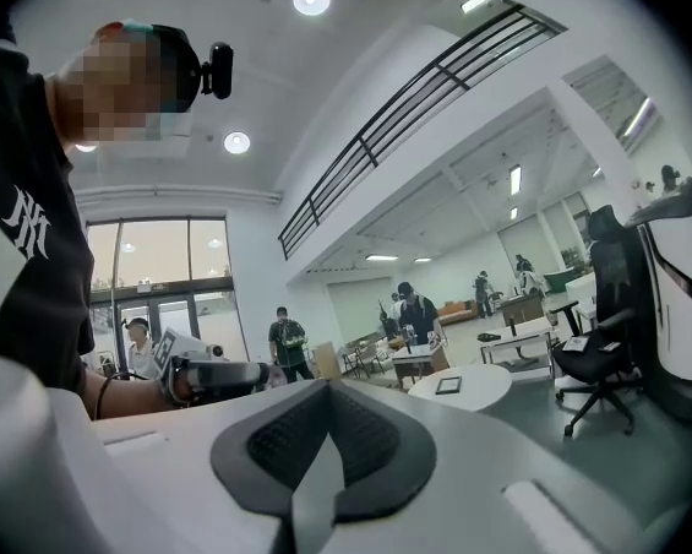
[request] Tell me: the spot at pixel column 420, row 389 or the spot at pixel column 268, row 167, which is nearer the camera?
[reply] the spot at pixel column 420, row 389
[request] Which is the more distant of the spot at pixel column 311, row 153 and the spot at pixel column 432, row 335?
[reply] the spot at pixel column 311, row 153
[request] What depth does the camera see the spot at pixel column 314, row 167 at?
[reply] 3.6m
[request] Camera distance of the spot at pixel column 456, row 359?
[reply] 3.3m
[request] How much distance separates the camera from the spot at pixel column 306, row 308?
[reply] 4.5m
